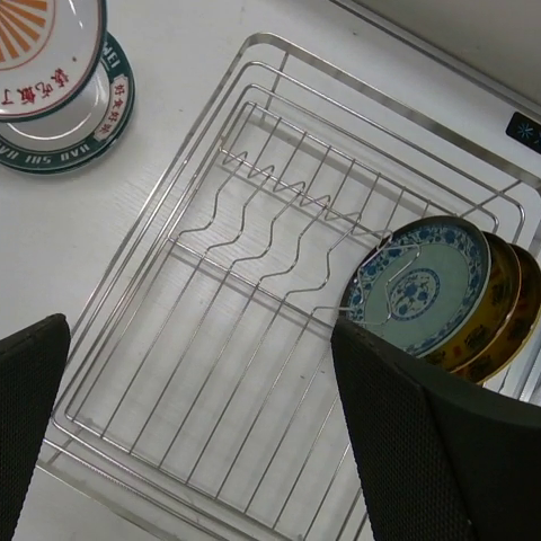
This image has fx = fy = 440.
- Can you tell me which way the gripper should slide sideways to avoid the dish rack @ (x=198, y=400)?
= right
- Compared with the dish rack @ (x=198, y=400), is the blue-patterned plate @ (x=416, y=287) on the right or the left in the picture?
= right
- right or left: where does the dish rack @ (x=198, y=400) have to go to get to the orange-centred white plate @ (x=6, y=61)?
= left
